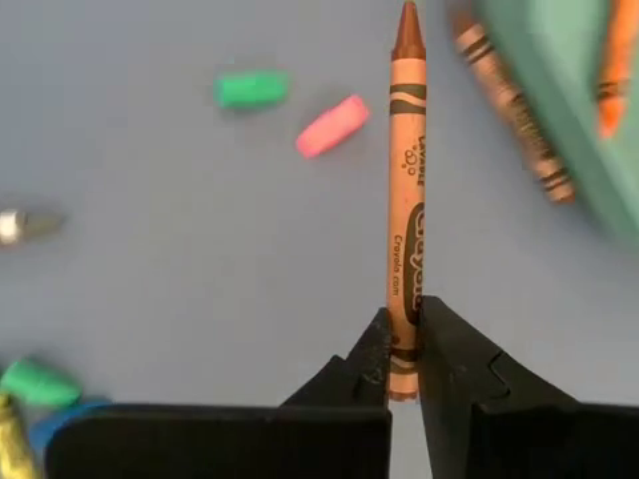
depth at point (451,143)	17.2cm.
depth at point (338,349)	17.7cm.
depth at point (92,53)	15.4cm.
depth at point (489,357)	7.0cm.
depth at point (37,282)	16.1cm.
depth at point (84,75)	15.5cm.
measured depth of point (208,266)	16.7cm.
